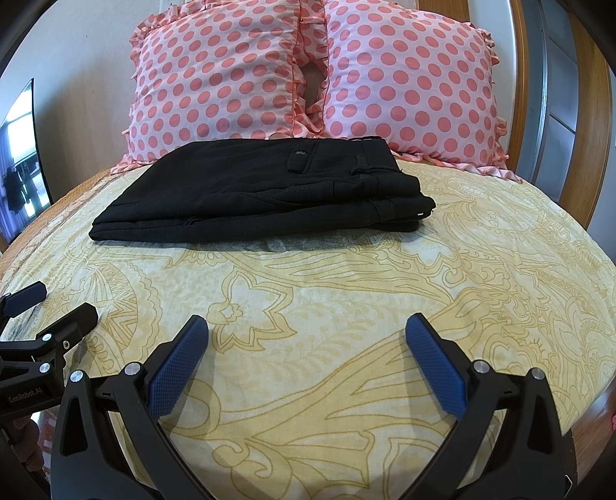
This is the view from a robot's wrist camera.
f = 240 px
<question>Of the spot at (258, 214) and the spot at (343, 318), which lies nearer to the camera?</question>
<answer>It looks like the spot at (343, 318) is nearer.</answer>
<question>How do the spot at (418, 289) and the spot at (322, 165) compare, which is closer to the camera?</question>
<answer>The spot at (418, 289) is closer to the camera.</answer>
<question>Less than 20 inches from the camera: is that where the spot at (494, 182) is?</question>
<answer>yes</answer>
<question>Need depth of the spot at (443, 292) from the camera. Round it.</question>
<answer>Maybe 5 inches.</answer>
